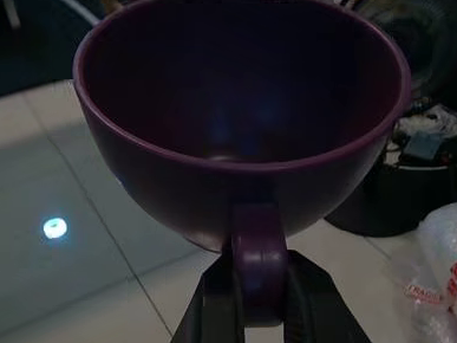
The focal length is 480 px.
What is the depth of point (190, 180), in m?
0.101
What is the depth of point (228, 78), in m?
0.163
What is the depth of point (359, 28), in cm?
13.3
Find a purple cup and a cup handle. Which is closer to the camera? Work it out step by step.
Purple cup: at (243, 104), depth ≈ 16.9 cm
Cup handle: at (259, 247), depth ≈ 9.3 cm
Comparison: 9.3 < 16.9
Closer to the camera: cup handle
